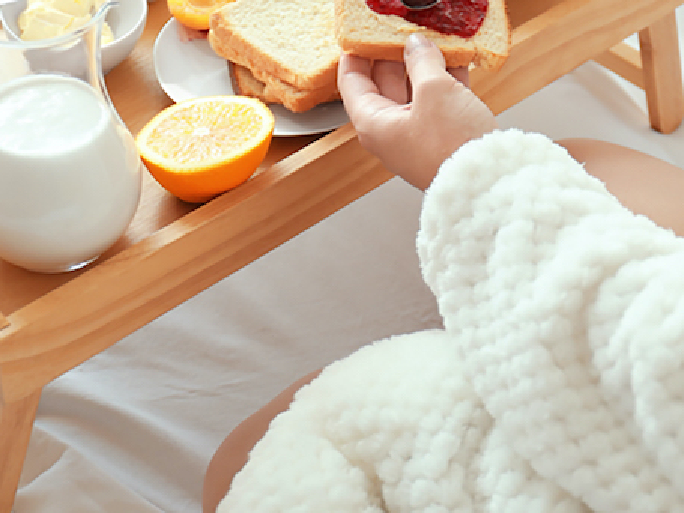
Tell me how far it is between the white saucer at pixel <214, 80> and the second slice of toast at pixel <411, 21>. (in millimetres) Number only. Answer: 121
